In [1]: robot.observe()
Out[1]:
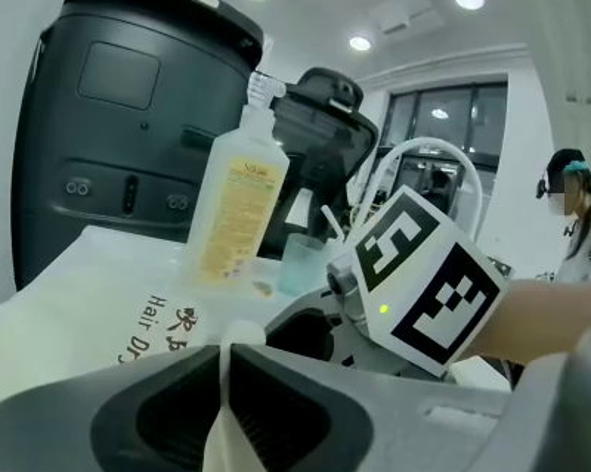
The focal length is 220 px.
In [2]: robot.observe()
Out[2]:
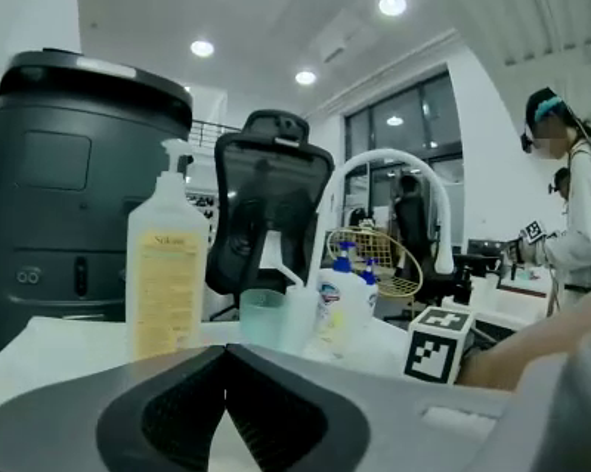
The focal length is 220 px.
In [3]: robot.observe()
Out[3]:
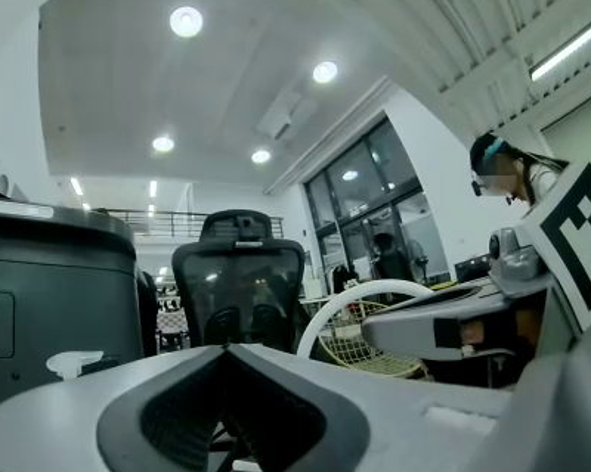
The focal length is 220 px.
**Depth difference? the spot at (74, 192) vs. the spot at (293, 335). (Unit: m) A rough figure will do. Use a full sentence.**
The difference in camera distance, the spot at (74, 192) minus the spot at (293, 335), is 2.96 m.

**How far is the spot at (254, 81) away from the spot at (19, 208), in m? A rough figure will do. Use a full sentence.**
The distance from the spot at (254, 81) to the spot at (19, 208) is 4.93 m.

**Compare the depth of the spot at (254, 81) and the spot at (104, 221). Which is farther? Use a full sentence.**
Of the pair the spot at (254, 81) and the spot at (104, 221), the one farther out is the spot at (254, 81).

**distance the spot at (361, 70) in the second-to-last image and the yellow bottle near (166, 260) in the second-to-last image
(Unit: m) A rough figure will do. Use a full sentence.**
The spot at (361, 70) in the second-to-last image and the yellow bottle near (166, 260) in the second-to-last image are 6.42 m apart.

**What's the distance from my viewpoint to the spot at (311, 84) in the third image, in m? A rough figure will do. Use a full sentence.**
From the lens, the spot at (311, 84) in the third image is about 4.41 m away.

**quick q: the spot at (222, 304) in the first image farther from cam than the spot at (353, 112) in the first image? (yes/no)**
No

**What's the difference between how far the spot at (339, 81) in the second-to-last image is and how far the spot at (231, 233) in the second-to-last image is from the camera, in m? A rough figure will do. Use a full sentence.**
The spot at (339, 81) in the second-to-last image is more remote from the camera than the spot at (231, 233) in the second-to-last image by 4.40 m.

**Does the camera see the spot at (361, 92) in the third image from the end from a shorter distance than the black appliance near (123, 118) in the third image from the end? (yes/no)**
No

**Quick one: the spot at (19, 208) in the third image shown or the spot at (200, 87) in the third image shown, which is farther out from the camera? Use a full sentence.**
Comparing the spot at (19, 208) in the third image shown and the spot at (200, 87) in the third image shown, the more distant object is the spot at (200, 87) in the third image shown.

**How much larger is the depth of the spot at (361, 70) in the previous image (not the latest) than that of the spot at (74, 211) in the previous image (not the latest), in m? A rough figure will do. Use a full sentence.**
From the camera, the spot at (361, 70) in the previous image (not the latest) is more distant than the spot at (74, 211) in the previous image (not the latest) by 4.55 m.

